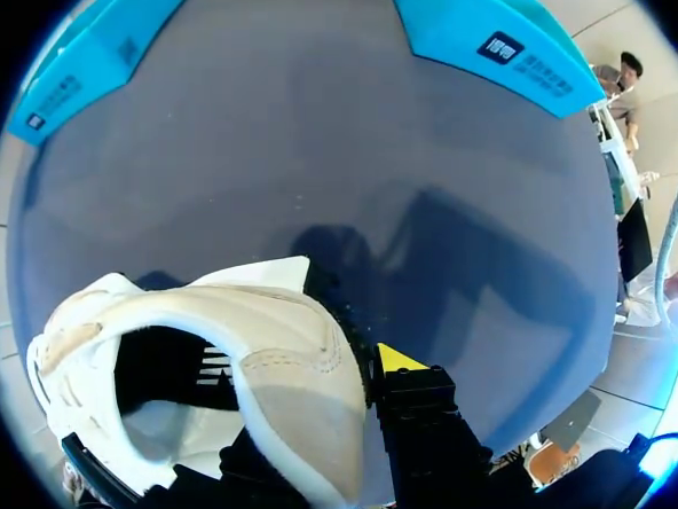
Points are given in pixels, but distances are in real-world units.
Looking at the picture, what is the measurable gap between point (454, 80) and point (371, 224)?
241mm

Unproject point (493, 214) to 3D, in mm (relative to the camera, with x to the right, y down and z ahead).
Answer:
(177, -47, 235)

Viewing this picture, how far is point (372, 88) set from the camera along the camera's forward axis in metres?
0.218

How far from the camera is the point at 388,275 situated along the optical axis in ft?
0.710

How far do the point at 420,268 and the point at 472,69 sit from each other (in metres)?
0.305

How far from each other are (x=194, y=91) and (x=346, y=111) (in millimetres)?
181

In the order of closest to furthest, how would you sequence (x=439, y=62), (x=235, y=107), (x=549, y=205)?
(x=235, y=107)
(x=439, y=62)
(x=549, y=205)

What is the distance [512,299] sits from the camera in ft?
0.785

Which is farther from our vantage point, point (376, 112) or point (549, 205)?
point (549, 205)

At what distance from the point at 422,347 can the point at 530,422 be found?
0.344 meters

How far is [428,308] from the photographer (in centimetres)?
22.2

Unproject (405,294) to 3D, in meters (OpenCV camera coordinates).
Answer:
(0.063, 0.037, 0.219)

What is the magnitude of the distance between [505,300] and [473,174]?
0.156 m

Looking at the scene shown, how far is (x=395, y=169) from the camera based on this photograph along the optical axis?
0.219 metres

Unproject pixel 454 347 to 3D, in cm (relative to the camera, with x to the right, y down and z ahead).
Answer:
(12.3, 10.2, 22.6)

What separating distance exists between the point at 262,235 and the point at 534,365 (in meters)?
0.409

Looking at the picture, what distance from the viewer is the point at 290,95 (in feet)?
0.675

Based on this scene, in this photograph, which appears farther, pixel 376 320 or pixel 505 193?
pixel 505 193

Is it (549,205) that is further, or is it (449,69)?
(549,205)

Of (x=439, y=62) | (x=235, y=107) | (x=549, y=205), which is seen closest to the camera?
(x=235, y=107)

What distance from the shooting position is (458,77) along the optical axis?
236 mm

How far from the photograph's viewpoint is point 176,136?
189 millimetres

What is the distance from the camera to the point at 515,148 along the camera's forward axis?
0.808 feet
